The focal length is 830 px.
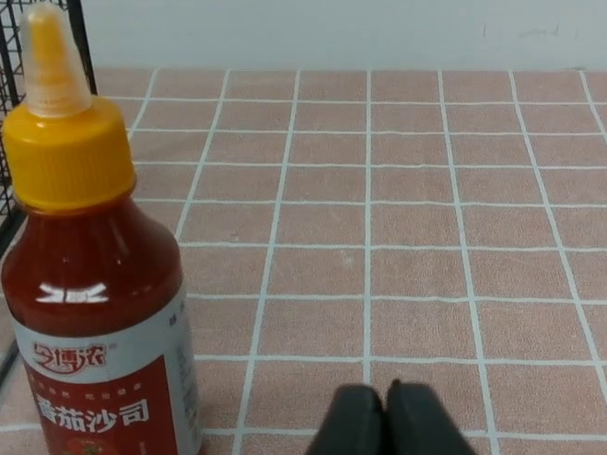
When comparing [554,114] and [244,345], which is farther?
[554,114]

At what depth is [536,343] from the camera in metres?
0.35

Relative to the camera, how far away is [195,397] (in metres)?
0.28

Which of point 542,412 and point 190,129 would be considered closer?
point 542,412

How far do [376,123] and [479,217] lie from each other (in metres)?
0.12

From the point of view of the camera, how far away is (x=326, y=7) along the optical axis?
0.57 m

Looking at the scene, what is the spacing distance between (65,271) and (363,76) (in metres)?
0.39

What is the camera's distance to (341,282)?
39.6cm

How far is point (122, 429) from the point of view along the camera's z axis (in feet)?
0.84

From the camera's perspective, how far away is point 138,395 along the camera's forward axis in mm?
252

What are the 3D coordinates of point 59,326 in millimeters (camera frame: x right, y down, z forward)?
(-66, 27, 232)

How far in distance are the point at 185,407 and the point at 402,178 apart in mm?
236

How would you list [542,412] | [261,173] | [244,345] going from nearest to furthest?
[542,412] < [244,345] < [261,173]

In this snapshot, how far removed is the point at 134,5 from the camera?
1.903 ft

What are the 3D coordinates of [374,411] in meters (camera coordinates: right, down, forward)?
(0.009, 0.023, 0.104)

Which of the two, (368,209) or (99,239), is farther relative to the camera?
(368,209)

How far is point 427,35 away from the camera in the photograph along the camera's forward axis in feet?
1.89

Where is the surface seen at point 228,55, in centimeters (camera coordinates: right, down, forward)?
(-5.3, -12.2, 59.8)

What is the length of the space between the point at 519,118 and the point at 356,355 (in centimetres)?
24.4

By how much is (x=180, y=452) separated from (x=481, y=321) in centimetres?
15.3

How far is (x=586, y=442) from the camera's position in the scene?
0.31m

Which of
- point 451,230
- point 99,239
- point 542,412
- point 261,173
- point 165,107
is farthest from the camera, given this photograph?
point 165,107

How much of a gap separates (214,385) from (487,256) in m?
0.15
